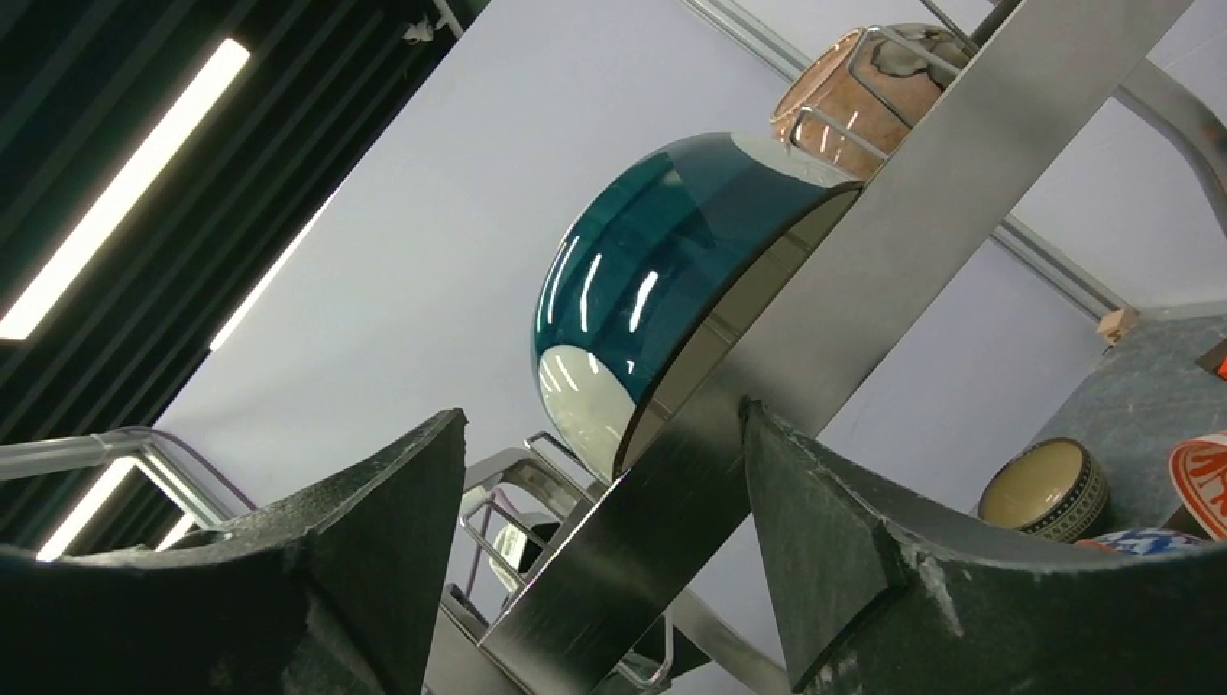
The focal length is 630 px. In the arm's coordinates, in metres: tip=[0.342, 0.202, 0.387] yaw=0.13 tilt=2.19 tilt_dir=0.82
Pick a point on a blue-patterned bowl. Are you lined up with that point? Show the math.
Blue-patterned bowl: pixel (683, 249)
Going straight down, the gripper lands at: (603, 419)
Gap right in the image: about 0.040 m
Gap up in the image: about -0.014 m (measured in the arm's xy plane; from this camera angle, the point appears above the landing spot)
Image right, in the arm's axes = (cos(yaw), sin(yaw)) = (cos(0.13), sin(0.13)) = (0.992, 0.130)
Image up, in the arm's axes = (-sin(yaw), cos(yaw)) = (-0.130, 0.992)
Move = gap right * image right + gap up * image up = 0.040 * (0.992, 0.130) + (-0.014) * (-0.130, 0.992) = (0.042, -0.009) m
New position = tip + move = (0.342, 0.202) + (0.042, -0.009) = (0.384, 0.193) m
Distance to move = sqrt(0.042^2 + (-0.009)^2) = 0.043 m
Lined up (within 0.02 m)? 0.043 >= 0.02, so no
